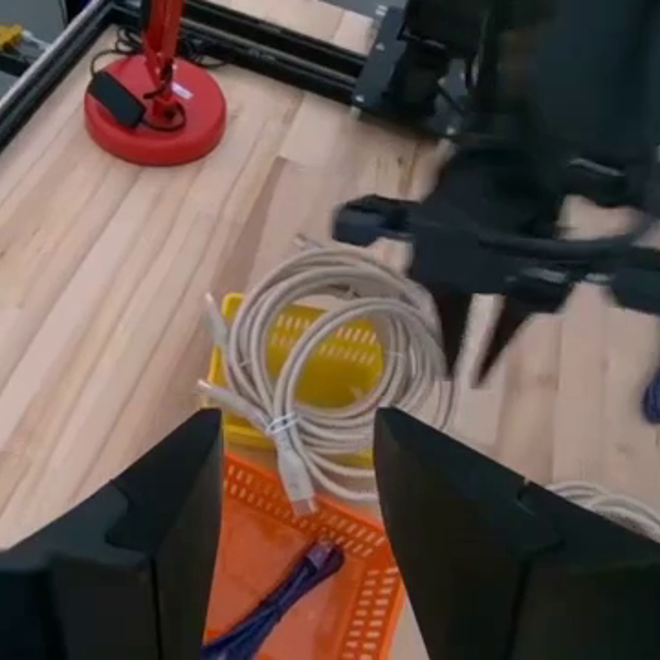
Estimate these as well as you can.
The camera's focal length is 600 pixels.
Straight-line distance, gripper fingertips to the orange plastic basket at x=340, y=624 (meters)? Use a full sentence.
The separation between the fingertips and the orange plastic basket at x=340, y=624 measures 0.351 m.
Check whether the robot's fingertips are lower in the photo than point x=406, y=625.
No.
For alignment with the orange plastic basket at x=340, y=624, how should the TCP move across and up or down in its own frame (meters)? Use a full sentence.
To line the gripper up with the orange plastic basket at x=340, y=624 in its own frame, it should move 0.052 m to the right and 0.270 m down.
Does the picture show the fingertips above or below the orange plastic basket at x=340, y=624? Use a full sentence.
In the picture, the fingertips are above the orange plastic basket at x=340, y=624.
